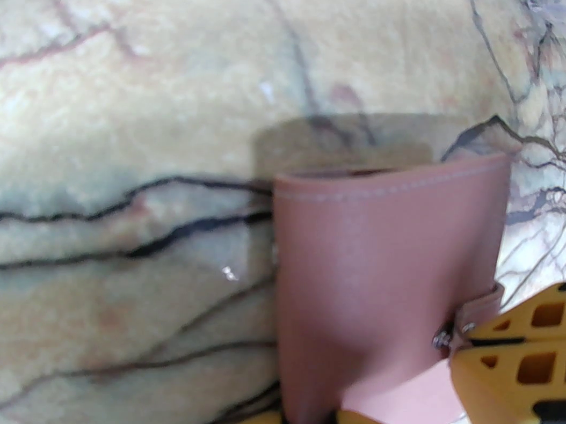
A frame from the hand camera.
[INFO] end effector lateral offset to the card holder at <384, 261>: Right 0.02 m.
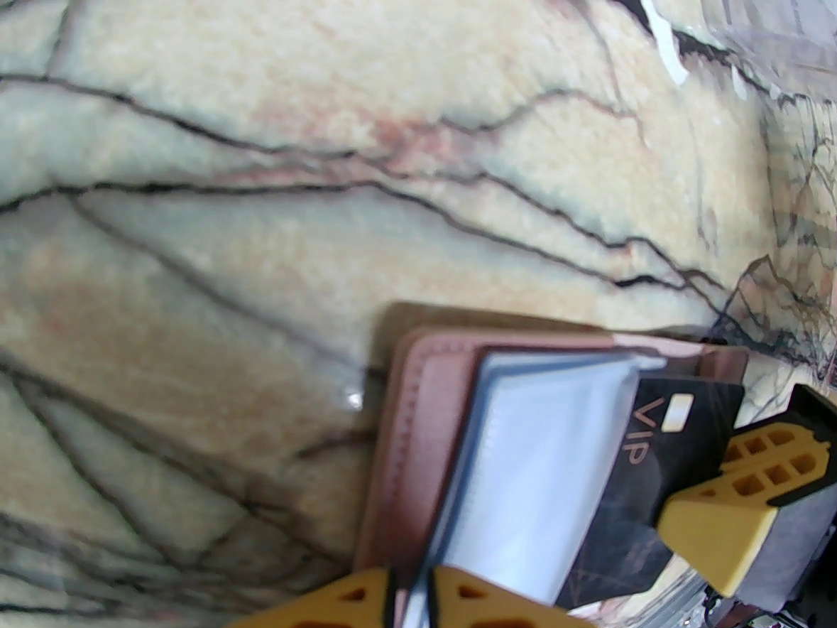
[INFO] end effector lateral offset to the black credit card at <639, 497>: Right 0.07 m.
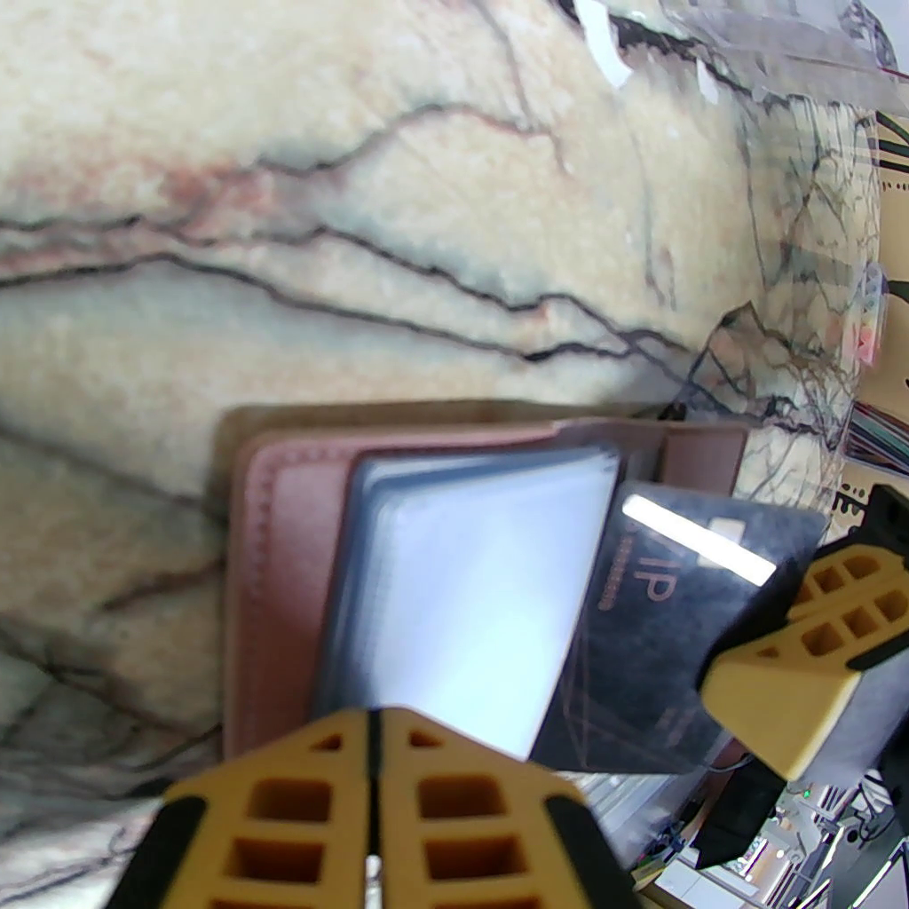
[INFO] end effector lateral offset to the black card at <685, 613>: Right 0.07 m.
